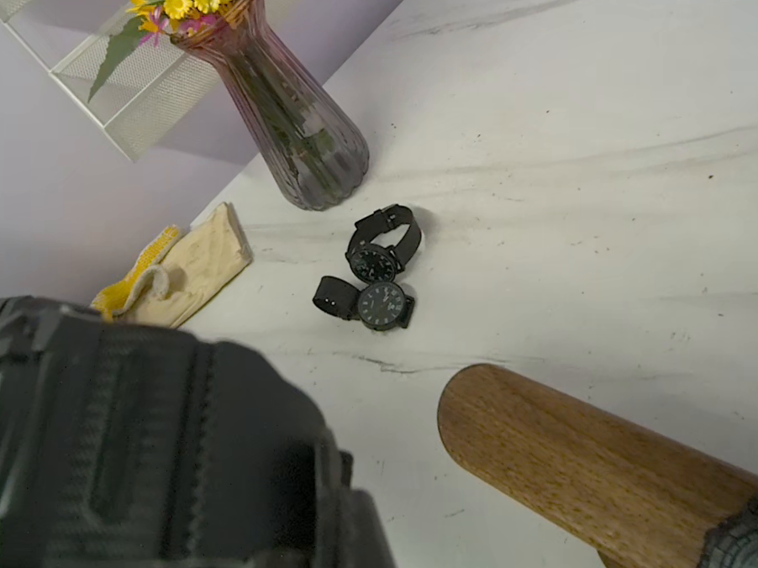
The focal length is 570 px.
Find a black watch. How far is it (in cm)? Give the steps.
Pixel: (380, 264)
Opposite edges: (349, 263), (419, 227)
Size in pixels = sqrt((419 - 349)^2 + (263 - 227)^2) = 79 px
True size: about 6.5 cm
Distance from the camera = focal length * true size / size in pixels = 570 * 6.5 / 79 = 46.9 cm
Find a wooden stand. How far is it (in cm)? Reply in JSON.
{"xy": [621, 484], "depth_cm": 22.2}
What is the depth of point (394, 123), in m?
0.63
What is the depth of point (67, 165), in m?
0.66
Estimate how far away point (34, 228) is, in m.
0.66
